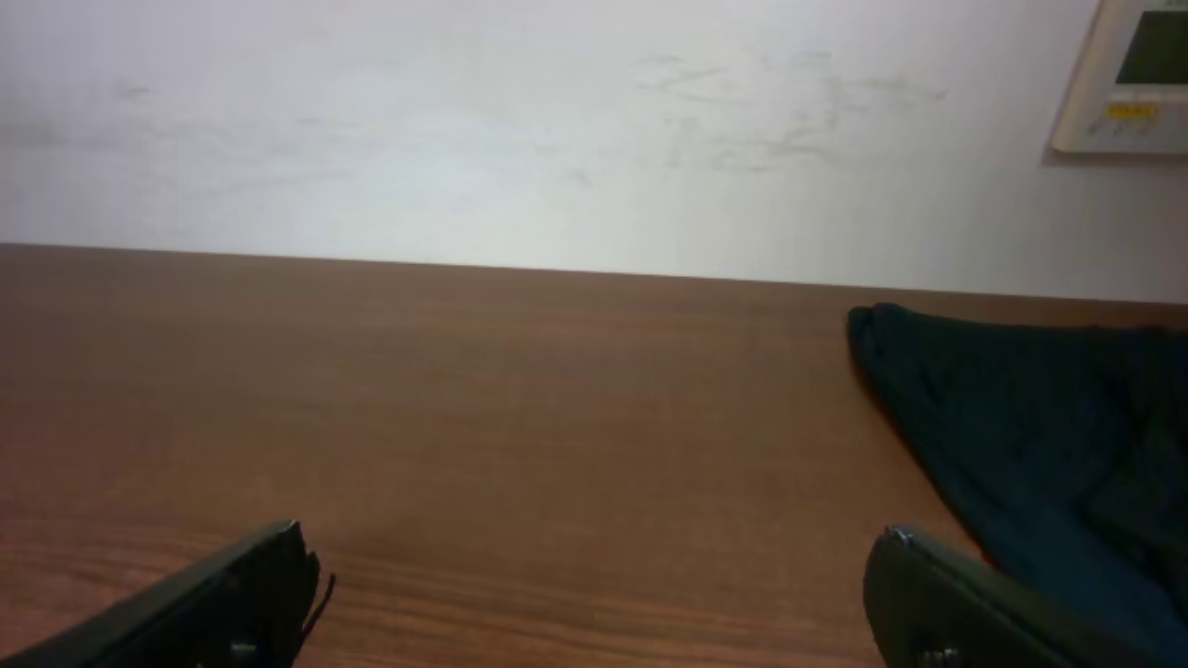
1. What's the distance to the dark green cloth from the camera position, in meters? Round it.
Depth: 0.36 m.
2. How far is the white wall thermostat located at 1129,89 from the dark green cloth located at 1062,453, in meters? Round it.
They're about 0.32 m apart.
